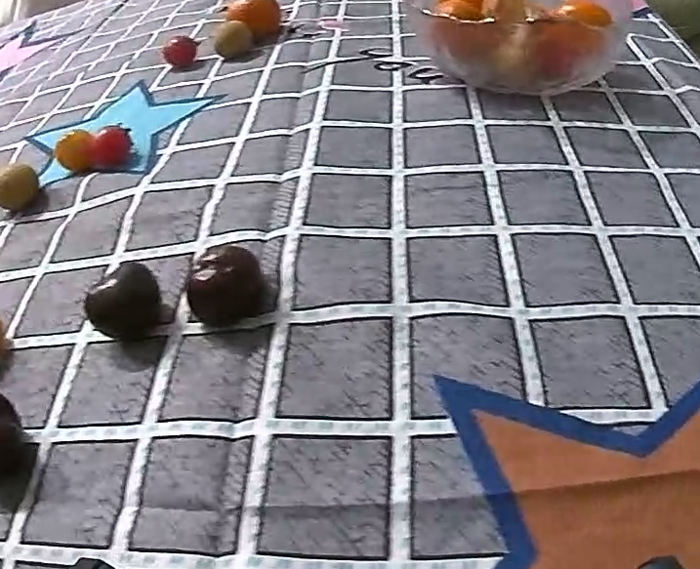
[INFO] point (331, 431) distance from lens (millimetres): 167
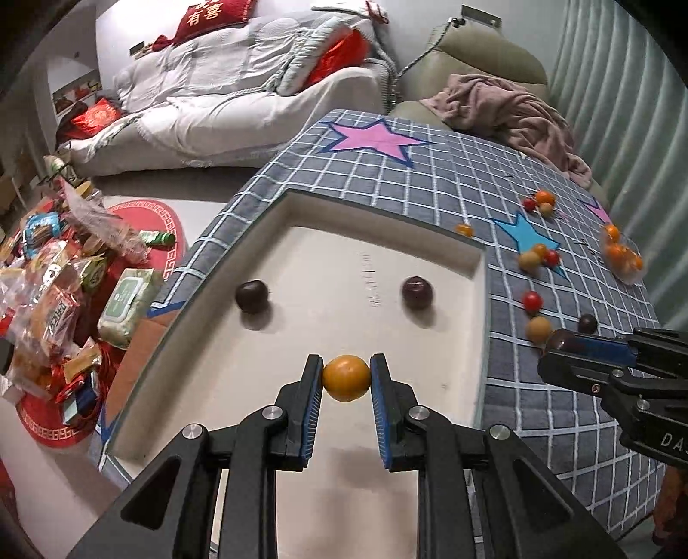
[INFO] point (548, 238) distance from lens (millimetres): 305
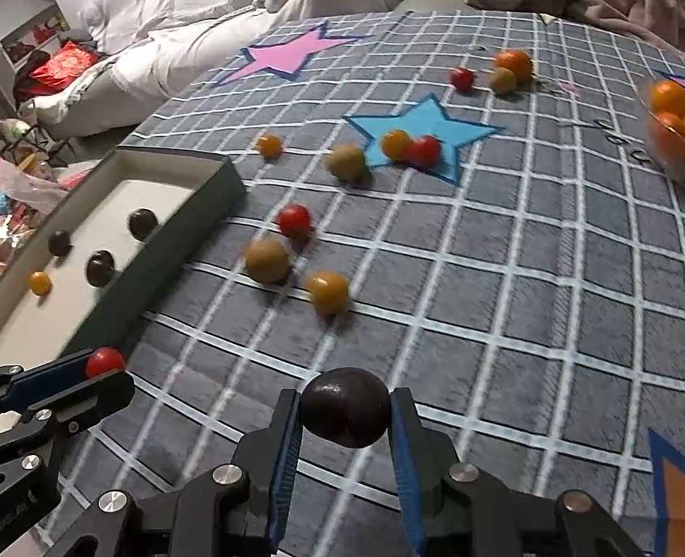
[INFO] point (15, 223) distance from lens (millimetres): 627
